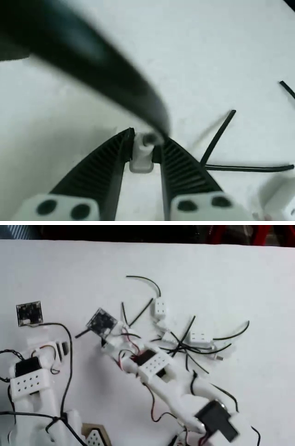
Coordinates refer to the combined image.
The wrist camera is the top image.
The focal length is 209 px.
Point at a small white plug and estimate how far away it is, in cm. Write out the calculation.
Position in the image: (140, 159)
Opposite edges: (142, 173), (150, 132)
Apparent size = √((150 - 142)² + (173 - 132)²) = 42 px
Physical size ≈ 2.6 cm
Distance = focal length · physical size / apparent size = 209 · 2.6 / 42 = 12.9 cm
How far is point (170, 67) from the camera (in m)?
0.230
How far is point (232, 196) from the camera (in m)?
0.188
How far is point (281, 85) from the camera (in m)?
0.256
